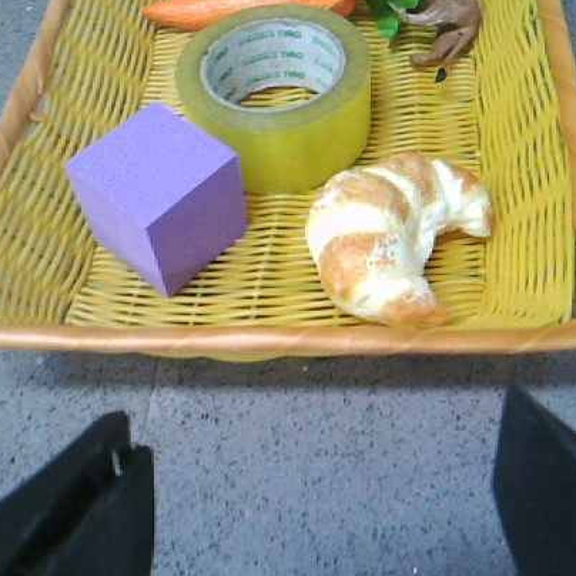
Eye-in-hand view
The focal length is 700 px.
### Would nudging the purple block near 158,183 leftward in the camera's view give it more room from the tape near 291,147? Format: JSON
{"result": "yes"}

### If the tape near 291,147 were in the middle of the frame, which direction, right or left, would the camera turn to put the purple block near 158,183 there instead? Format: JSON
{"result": "left"}

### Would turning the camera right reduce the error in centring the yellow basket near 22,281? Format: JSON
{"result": "no"}

